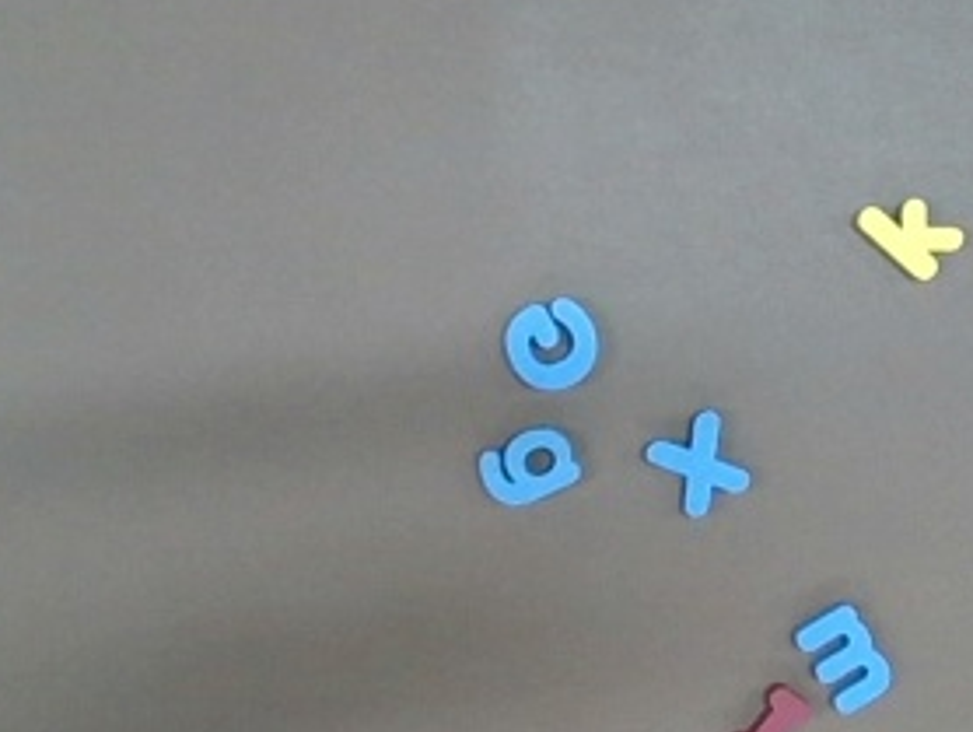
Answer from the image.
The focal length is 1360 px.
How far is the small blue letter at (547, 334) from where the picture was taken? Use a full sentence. The small blue letter at (547, 334) lies at roughly 474 mm from the camera.
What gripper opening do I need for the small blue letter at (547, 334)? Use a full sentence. Side to side, the width of the small blue letter at (547, 334) is about 32 mm.
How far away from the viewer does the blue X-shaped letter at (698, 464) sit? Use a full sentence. From the lens, the blue X-shaped letter at (698, 464) is about 482 mm away.
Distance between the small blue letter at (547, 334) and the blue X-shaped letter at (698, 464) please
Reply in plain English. Straight-line distance, the small blue letter at (547, 334) to the blue X-shaped letter at (698, 464): 70 mm.
